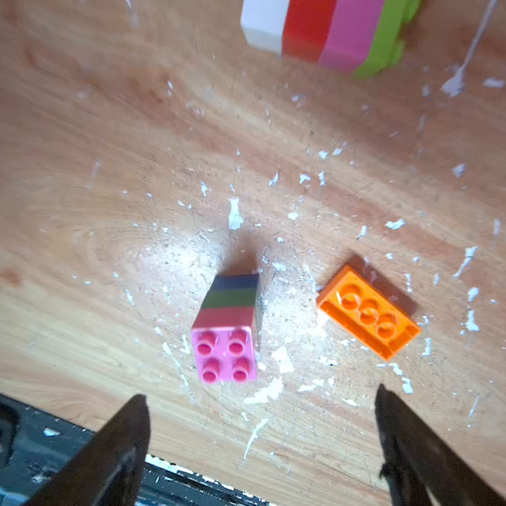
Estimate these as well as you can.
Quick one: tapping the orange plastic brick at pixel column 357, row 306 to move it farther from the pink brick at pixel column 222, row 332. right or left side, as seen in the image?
left
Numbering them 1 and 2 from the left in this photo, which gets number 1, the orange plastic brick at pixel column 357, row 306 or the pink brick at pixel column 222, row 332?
the pink brick
